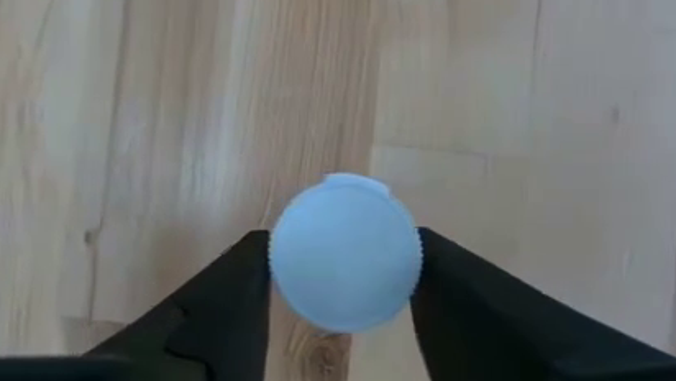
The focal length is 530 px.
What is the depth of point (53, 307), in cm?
16.0
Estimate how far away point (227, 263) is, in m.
0.088
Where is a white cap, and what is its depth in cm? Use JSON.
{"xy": [345, 252], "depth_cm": 9.3}
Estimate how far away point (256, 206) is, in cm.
15.8
